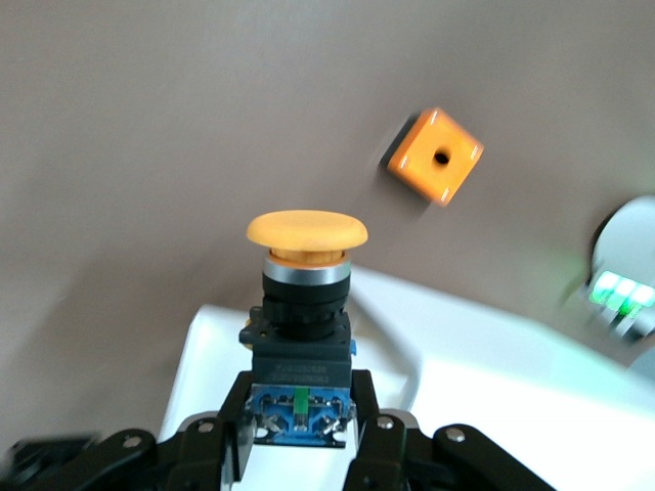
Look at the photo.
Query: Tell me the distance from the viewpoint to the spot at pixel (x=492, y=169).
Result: 20.8 in
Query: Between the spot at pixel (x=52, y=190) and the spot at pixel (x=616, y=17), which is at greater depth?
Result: the spot at pixel (x=616, y=17)
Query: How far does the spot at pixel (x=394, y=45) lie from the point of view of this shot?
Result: 18.2 in
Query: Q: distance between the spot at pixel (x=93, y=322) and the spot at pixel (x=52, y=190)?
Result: 6.2 in
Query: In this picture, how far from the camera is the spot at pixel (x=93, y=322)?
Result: 18.2 in
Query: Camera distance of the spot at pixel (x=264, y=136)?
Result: 17.9 in
